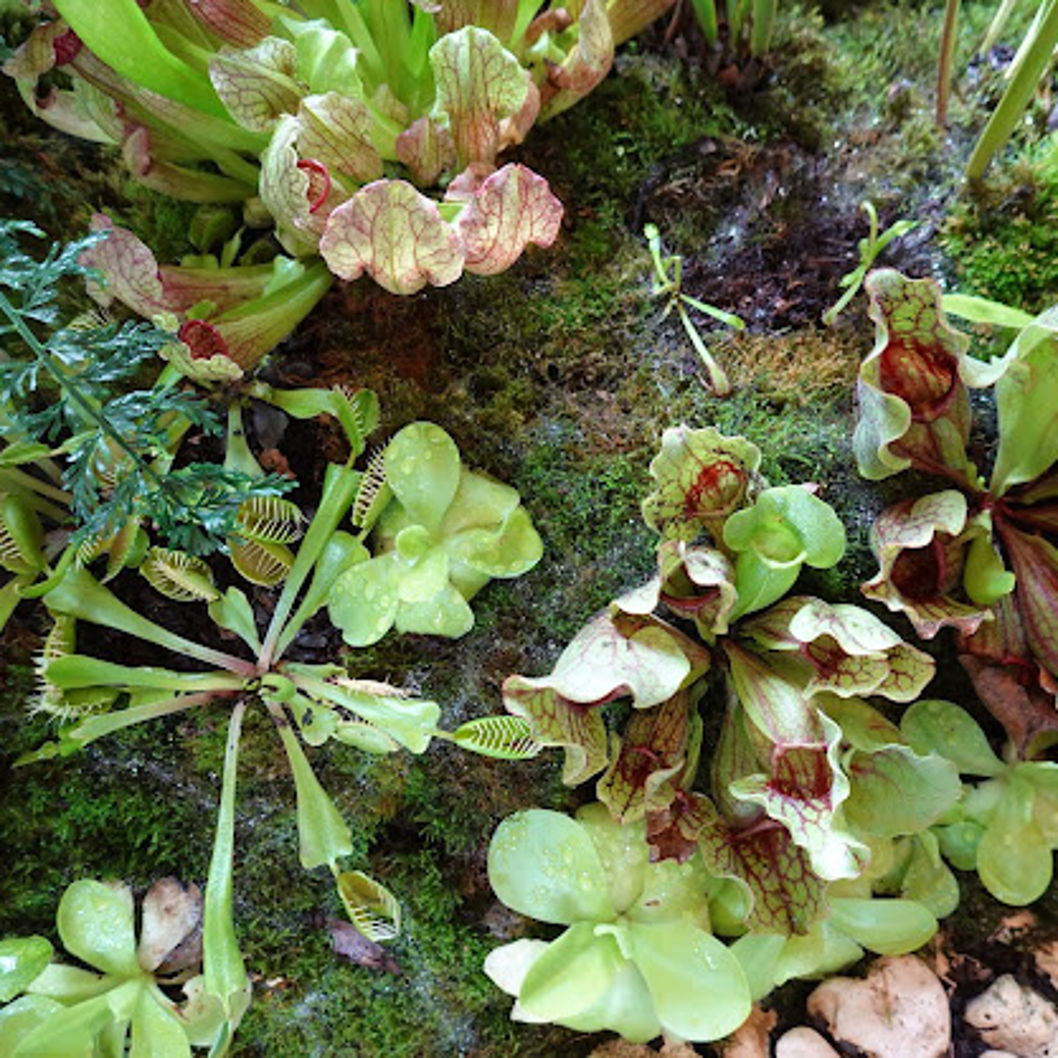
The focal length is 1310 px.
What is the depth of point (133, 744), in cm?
40.3
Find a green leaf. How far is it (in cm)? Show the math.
Pixel: (222, 901)
Edges: (222, 1051), (237, 706)
Size in pixels = sqrt((237 - 222)^2 + (1051 - 706)^2) = 345 px
Actual size: about 9.9 cm
Distance = focal length * actual size / size in pixels = 1310 * 9.9 / 345 = 37.6 cm
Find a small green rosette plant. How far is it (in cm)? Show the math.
Pixel: (610, 932)
Edges: (496, 833), (729, 1033)
Size in pixels = sqrt((729 - 496)^2 + (1033 - 833)^2) = 307 px
Actual size: about 8.9 cm
Distance = focal length * actual size / size in pixels = 1310 * 8.9 / 307 = 38.0 cm
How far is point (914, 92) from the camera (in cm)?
43.7
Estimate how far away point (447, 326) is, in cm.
40.7
